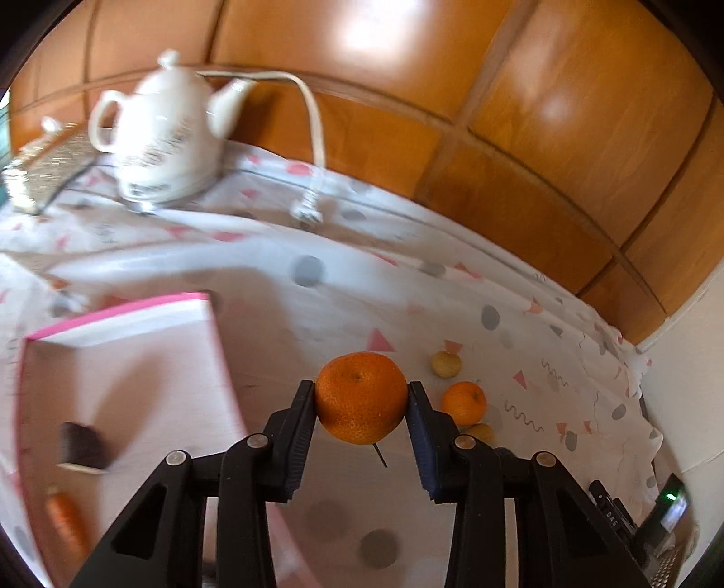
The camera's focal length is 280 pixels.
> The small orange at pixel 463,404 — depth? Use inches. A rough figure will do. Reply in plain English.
The depth of the small orange at pixel 463,404 is 8 inches.
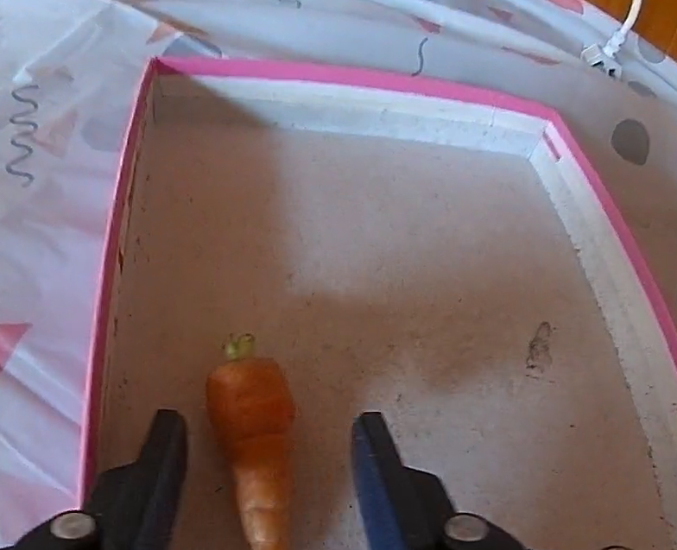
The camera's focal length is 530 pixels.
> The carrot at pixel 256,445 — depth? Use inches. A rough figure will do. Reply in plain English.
The depth of the carrot at pixel 256,445 is 5 inches.
